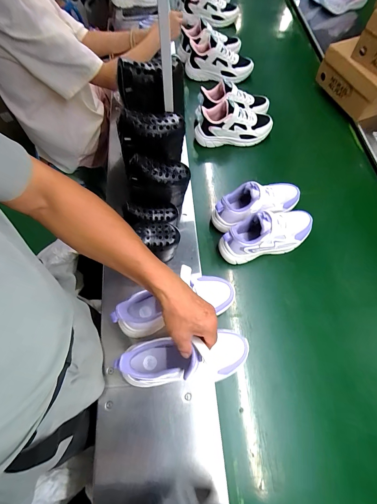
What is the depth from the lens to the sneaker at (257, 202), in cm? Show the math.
Edge pixels: (210, 218), (298, 187)
Actual size across the view ≈ 24.1 cm
Size in the image = sqrt((298 - 210)^2 + (218 - 187)^2) = 93 px
Focal length ≈ 260 px
Distance = focal length * actual size / size in the image = 260 * 24.1 / 93 = 67.4 cm
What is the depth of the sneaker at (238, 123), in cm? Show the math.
Edge pixels: (194, 125), (273, 123)
Actual size across the view ≈ 24.5 cm
Size in the image = sqrt((273 - 194)^2 + (125 - 123)^2) = 79 px
Distance = focal length * actual size / size in the image = 260 * 24.5 / 79 = 80.6 cm
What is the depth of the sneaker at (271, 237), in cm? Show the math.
Edge pixels: (217, 246), (313, 222)
Actual size across the view ≈ 24.6 cm
Size in the image = sqrt((313 - 217)^2 + (246 - 222)^2) = 99 px
Distance = focal length * actual size / size in the image = 260 * 24.6 / 99 = 64.6 cm
